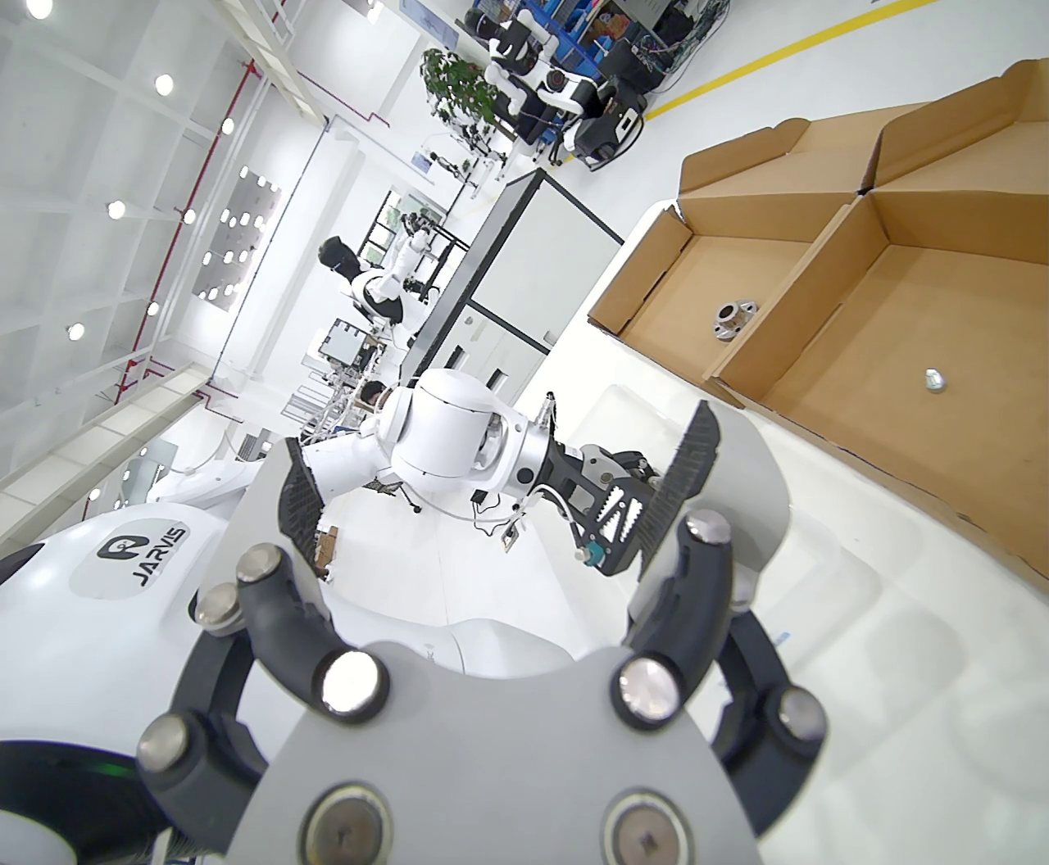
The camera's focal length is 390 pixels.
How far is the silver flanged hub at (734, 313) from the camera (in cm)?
44.8
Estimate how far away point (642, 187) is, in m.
2.490
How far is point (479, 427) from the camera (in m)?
0.348
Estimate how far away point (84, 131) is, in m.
2.770
